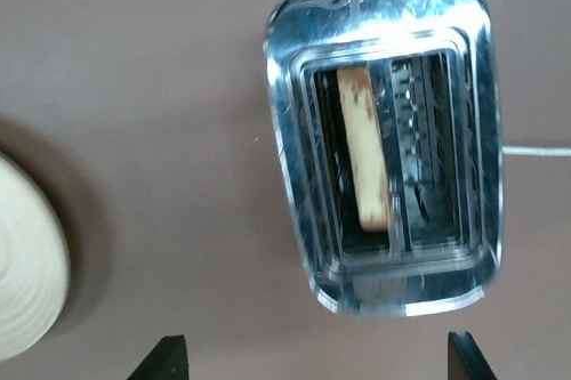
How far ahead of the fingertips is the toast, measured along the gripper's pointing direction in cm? 13.9 cm
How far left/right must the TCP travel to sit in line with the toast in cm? 2.3 cm to the right
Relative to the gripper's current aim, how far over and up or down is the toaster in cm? 3.4 cm to the right and 7.5 cm up
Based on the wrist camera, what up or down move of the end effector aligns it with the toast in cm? 6.6 cm up
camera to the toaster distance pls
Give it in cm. 29.7 cm
